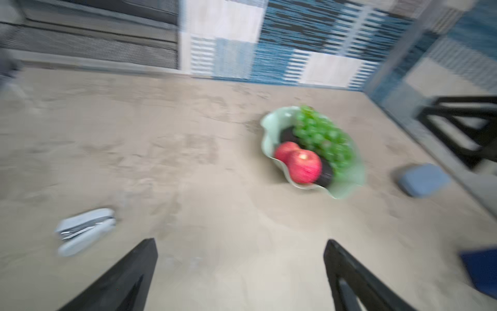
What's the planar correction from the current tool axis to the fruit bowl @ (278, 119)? 99mm right, then 36mm down
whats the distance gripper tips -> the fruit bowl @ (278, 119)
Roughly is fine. about 355mm
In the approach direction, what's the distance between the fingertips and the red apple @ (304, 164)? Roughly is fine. about 193mm
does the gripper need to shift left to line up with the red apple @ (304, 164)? no
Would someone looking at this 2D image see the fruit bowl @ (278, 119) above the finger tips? yes
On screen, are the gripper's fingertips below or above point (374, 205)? below
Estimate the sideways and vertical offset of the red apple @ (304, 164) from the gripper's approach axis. 115mm right, then 66mm down
